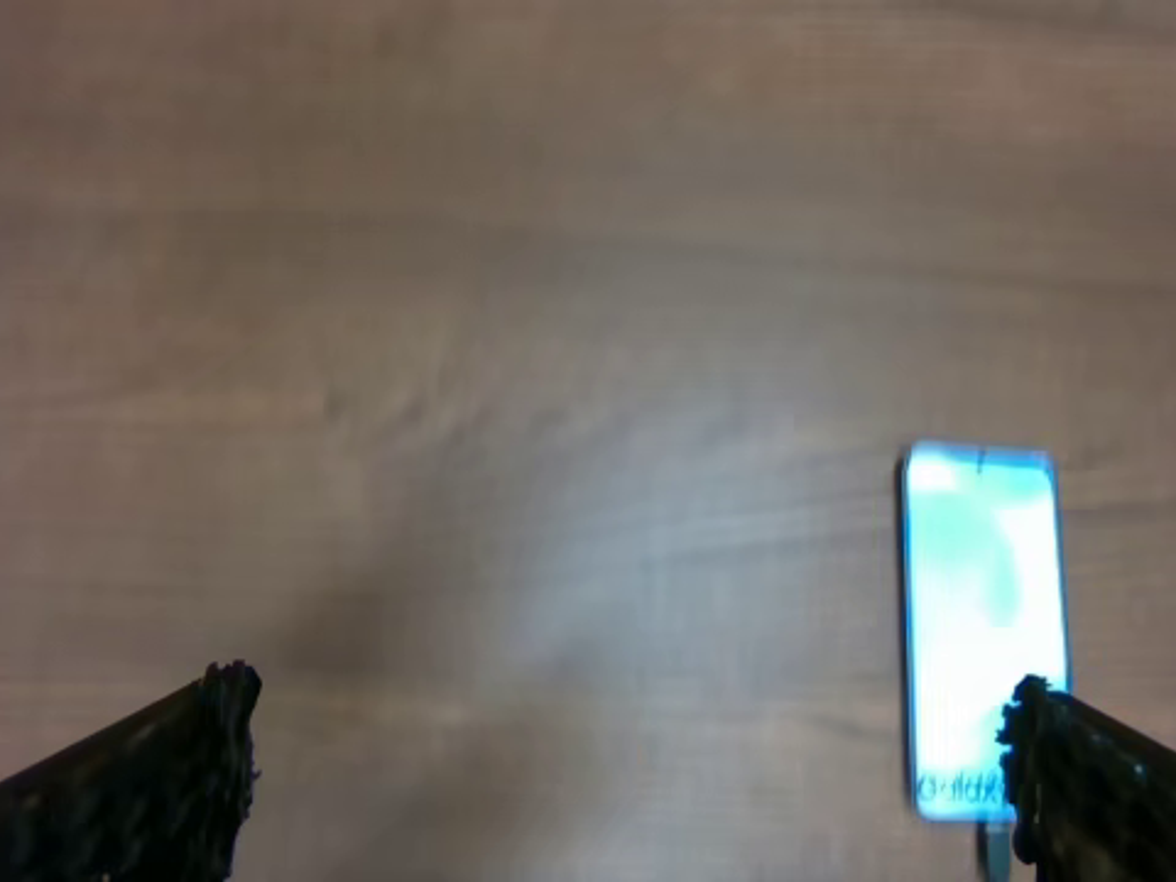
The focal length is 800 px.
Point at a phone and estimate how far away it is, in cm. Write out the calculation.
Position in the image: (983, 625)
Edge pixels: (975, 446), (994, 821)
Size in the image = √((994 − 975)² + (821 − 446)²) = 375 px
Physical size ≈ 16.5 cm
Depth = focal length × physical size / size in the image = 800 × 16.5 / 375 = 35.2 cm
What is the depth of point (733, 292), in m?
0.383
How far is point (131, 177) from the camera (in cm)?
35.6
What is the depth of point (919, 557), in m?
0.357
